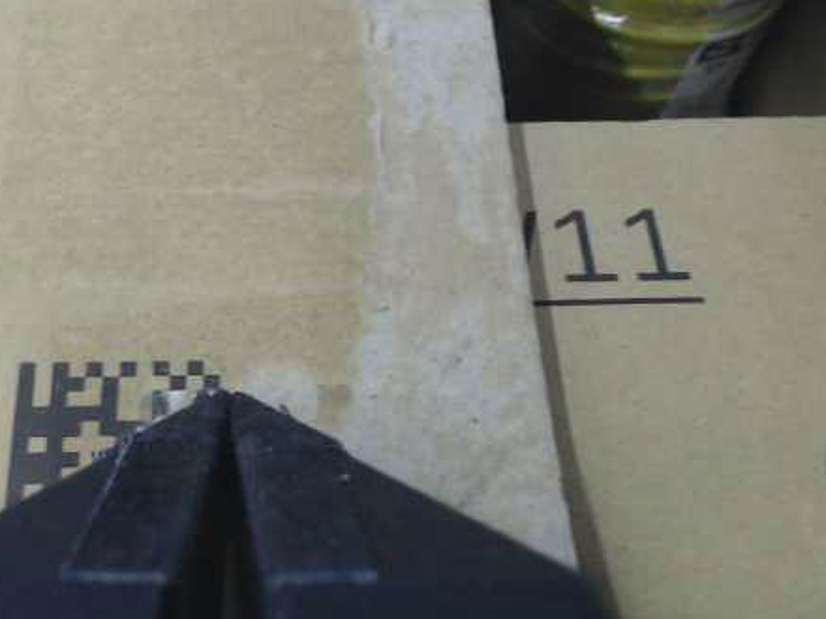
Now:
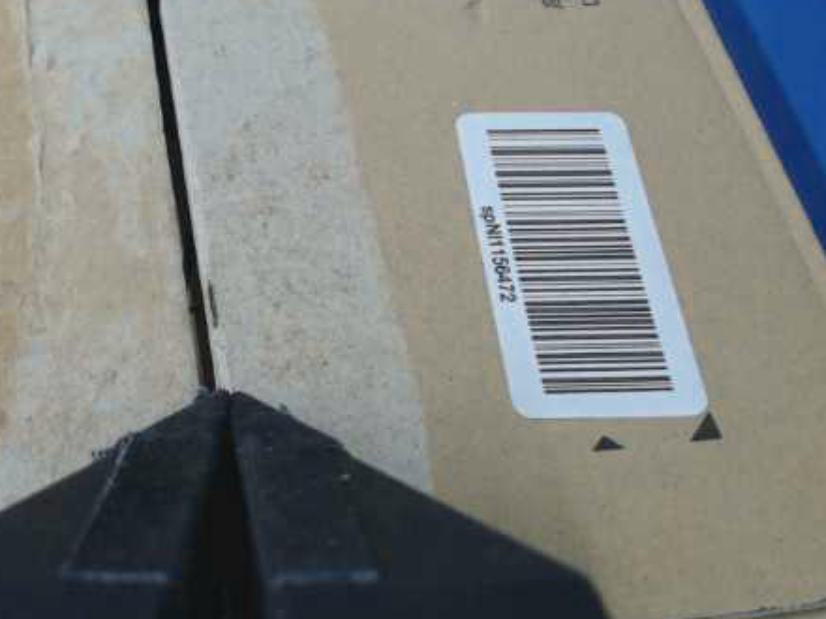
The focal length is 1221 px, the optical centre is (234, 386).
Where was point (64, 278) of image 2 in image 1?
[407, 259]
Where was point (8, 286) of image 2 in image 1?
[351, 262]
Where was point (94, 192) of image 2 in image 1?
[436, 175]
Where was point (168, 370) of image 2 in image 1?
[513, 361]
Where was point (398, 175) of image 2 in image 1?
[746, 182]
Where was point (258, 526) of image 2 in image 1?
on the gripper
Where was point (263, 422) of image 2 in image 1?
on the gripper
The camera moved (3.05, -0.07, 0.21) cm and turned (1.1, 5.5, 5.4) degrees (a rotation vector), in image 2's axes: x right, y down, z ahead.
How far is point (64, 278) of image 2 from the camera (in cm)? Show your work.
Match in image 1: (407, 259)
Lens distortion: small
Without the rotation = (407, 259) rotated by (-1.1, -5.5, -5.4) degrees = (277, 274)
Shift in x = 277 - 64 = 213 px
Pixels from centre = 277 - 234 = 43 px
Depth = (focal length · move right - pixels from centre · move ahead) / shift = (1221 · 3.05 - 43 · 0.21) / 213 = (3724.05 - 9.03) / 213 = 3715.02 / 213 = 17.4 cm
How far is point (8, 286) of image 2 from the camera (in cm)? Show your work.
Match in image 1: (351, 262)
Lens distortion: small
Without the rotation = (351, 262) rotated by (-1.1, -5.5, -5.4) degrees = (223, 281)
Shift in x = 223 - 8 = 215 px
Pixels from centre = 223 - 234 = -11 px
Depth = (focal length · move right - pixels from centre · move ahead) / shift = (1221 · 3.05 - (-11) · 0.21) / 215 = (3724.05 - (-2.31)) / 215 = 3726.36 / 215 = 17.3 cm
